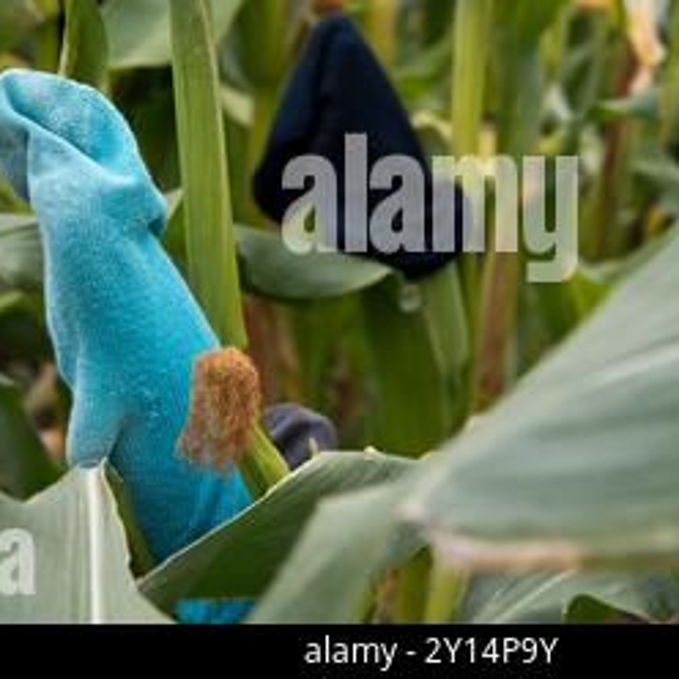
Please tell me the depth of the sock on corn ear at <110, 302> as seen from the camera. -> 146.2 centimeters.
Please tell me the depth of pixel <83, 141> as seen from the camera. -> 149.8 centimeters.
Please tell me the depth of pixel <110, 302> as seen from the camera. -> 146.2 centimeters.
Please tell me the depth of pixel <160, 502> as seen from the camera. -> 152.2 centimeters.
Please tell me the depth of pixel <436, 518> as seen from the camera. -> 108.8 centimeters.
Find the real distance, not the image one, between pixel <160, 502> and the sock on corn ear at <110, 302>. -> 11.8 centimeters.
